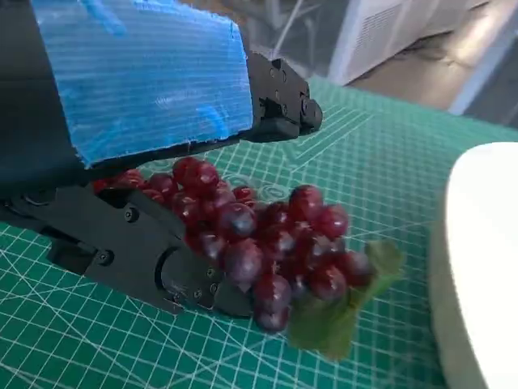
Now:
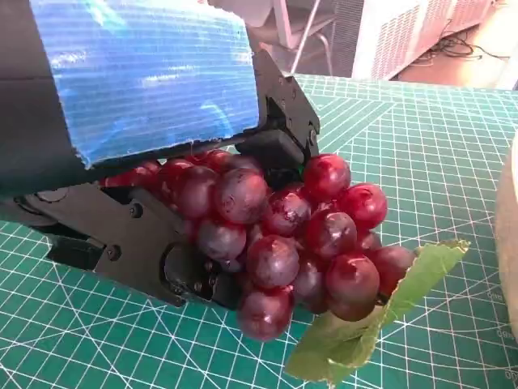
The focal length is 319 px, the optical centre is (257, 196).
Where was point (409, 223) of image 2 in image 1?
[370, 219]
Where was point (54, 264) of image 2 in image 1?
hidden
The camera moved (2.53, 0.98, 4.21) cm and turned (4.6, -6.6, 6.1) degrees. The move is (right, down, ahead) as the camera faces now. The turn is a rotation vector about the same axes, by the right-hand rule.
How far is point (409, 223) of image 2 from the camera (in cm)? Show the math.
Match in image 1: (370, 219)
Lens distortion: small
With the camera's turn undone = (370, 219) rotated by (-4.6, 6.6, -6.1) degrees = (418, 232)
Parallax in x = 418 − 409 = 9 px, too small to triangulate
Depth by eye ≈ 18.5 cm
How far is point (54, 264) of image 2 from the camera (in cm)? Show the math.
Match in image 1: hidden, so can't triangulate
Depth by eye ≈ 17.3 cm
